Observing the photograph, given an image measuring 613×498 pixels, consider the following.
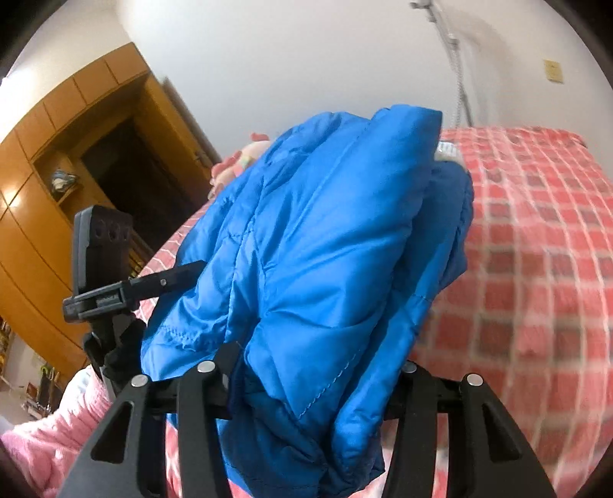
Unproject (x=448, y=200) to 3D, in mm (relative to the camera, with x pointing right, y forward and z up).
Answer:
(63, 89, 27)

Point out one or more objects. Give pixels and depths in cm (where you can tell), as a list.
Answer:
- pink sleeve (50, 433)
- jacket (326, 249): 8.4 cm
- wooden wardrobe (57, 153)

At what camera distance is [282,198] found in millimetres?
120

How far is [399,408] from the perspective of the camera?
66 millimetres

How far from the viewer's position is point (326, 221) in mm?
87

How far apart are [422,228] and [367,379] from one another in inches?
2.48

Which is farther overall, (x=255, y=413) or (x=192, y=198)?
(x=192, y=198)

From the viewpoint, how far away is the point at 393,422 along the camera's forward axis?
0.168 m

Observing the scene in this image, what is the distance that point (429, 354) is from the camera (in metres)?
0.199

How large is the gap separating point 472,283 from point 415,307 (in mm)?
208

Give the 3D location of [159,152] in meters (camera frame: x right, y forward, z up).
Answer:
(-1.607, 2.001, 1.180)

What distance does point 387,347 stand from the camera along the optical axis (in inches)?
3.07

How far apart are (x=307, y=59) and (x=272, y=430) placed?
1.317 m

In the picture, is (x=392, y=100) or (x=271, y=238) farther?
(x=392, y=100)

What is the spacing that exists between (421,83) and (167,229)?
312.5 centimetres

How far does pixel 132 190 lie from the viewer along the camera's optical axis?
2.341m

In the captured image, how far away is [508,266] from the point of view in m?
0.205
